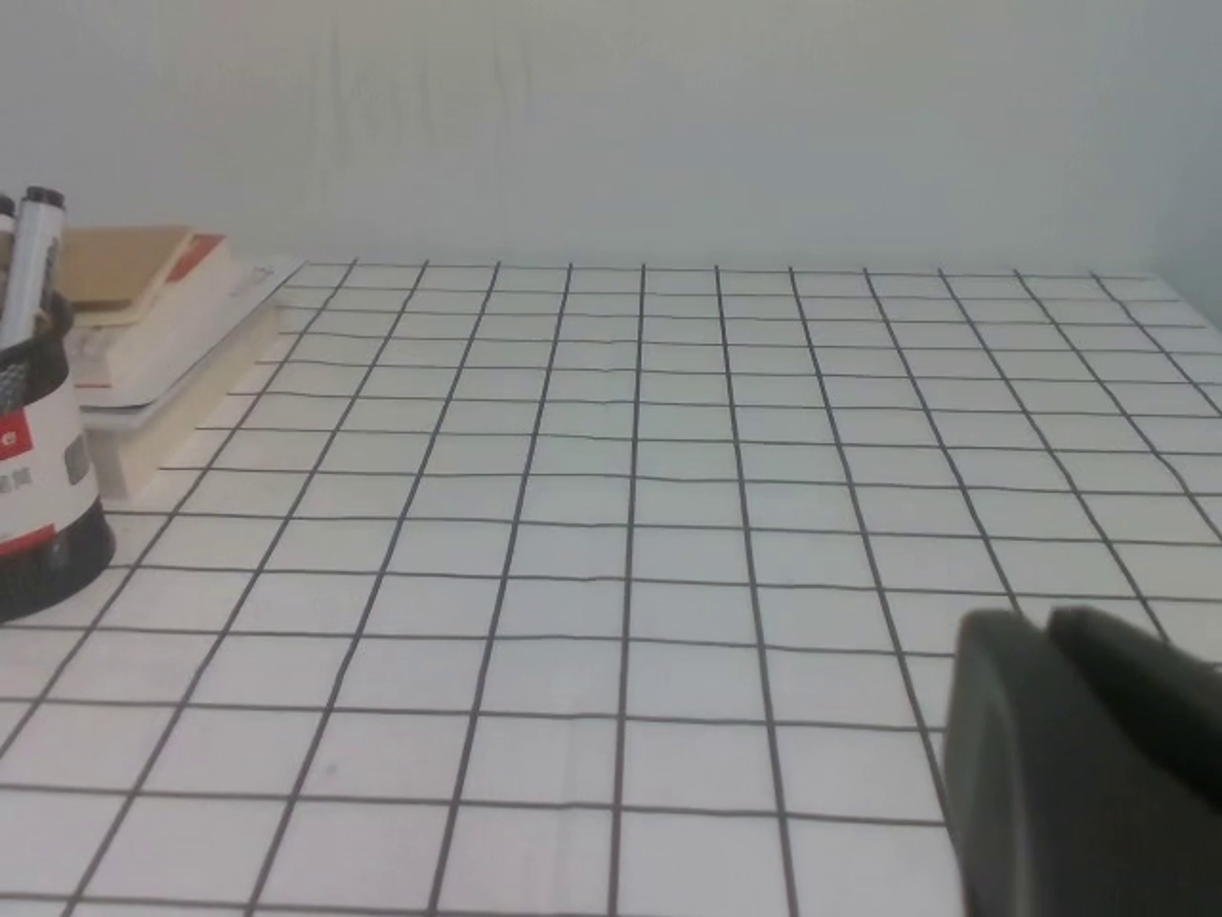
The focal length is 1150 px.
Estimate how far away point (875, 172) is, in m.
0.74
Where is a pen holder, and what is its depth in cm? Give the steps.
Pixel: (58, 543)
Opposite edges: (57, 298), (57, 602)
Size in pixels = 602 − 298 = 304 px
Actual size ≈ 11.3 cm
Distance = focal length × actual size ÷ size in pixels = 1150 × 11.3 ÷ 304 = 42.7 cm
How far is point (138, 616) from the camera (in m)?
0.43
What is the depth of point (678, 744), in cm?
36.3
